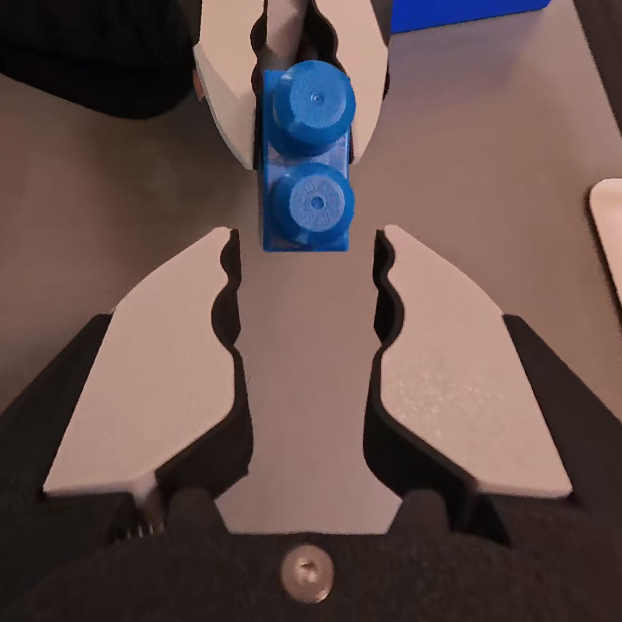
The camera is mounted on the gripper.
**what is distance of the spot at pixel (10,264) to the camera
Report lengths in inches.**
Approx. 11.7 inches

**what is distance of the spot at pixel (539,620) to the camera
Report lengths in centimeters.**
Approx. 5.0 centimeters

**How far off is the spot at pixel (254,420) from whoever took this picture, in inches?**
Approx. 11.3 inches

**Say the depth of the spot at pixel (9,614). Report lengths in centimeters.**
Approx. 5.1 centimeters

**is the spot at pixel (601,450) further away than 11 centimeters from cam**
No

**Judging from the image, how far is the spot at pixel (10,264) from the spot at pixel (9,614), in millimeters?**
Approx. 308 millimeters

